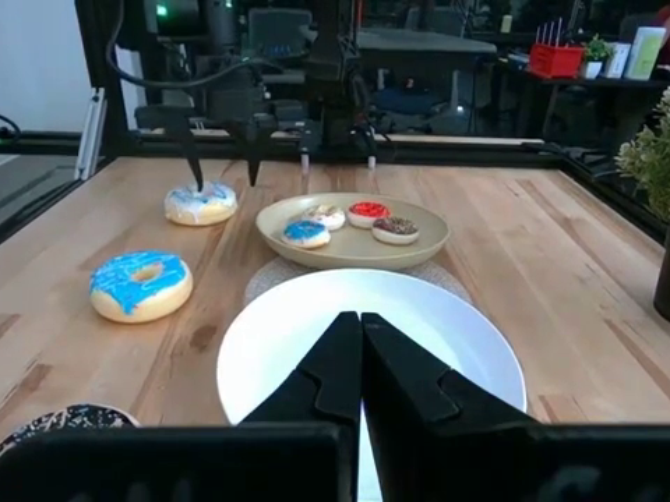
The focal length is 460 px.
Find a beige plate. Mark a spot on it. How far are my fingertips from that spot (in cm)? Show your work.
Where the fingertips would meet: at (365, 330), depth ~ 10.9 cm
Beige plate: at (355, 246), depth ~ 47.1 cm
Ahead = object depth - fingertip depth = 47.1 - 10.9 = 36.2 cm
Right of the fingertips ~ 2.5 cm
Down from the fingertips ~ -2.6 cm
Straight-line distance = sqrt(ahead**2 + right**2 + down**2) = sqrt(36.2**2 + 2.5**2 + (-2.6)**2) = 36.4 cm
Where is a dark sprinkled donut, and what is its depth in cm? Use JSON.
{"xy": [81, 416], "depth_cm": 24.7}
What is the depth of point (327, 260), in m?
0.395
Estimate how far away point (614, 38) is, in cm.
247.0
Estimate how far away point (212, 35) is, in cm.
44.2
